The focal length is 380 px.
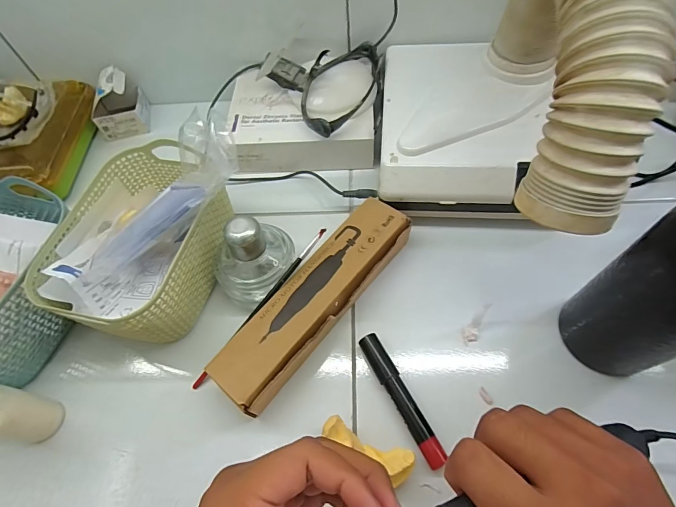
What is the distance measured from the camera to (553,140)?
232 mm

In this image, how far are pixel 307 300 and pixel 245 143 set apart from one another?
0.642 ft

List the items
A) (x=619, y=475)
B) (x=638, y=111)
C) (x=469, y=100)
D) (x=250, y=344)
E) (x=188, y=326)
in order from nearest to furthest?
(x=619, y=475), (x=638, y=111), (x=250, y=344), (x=188, y=326), (x=469, y=100)

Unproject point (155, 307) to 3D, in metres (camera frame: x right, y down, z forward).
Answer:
(-0.136, 0.040, 0.281)

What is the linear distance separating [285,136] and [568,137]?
0.275m

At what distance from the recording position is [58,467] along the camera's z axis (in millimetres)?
303

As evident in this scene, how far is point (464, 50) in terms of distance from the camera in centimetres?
41.4

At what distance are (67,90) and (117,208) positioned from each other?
8.11 inches

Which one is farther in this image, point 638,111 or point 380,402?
point 380,402

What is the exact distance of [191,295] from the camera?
1.052 feet

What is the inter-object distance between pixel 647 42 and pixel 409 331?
0.249m

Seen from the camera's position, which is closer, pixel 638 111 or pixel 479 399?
pixel 638 111

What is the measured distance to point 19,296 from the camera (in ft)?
0.963

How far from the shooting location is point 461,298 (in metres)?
0.344

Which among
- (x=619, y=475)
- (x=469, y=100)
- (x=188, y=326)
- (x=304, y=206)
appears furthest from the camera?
(x=304, y=206)

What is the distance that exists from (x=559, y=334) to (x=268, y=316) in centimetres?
24.7

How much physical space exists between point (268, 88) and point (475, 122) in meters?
0.240

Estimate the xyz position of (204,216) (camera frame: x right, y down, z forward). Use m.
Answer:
(-0.113, -0.031, 0.318)

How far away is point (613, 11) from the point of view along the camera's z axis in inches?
8.11

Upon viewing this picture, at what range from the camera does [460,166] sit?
34.1cm

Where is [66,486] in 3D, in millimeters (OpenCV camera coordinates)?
(-213, 183, 296)

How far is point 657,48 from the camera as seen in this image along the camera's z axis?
0.199 m

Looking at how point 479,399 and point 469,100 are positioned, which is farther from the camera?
point 469,100
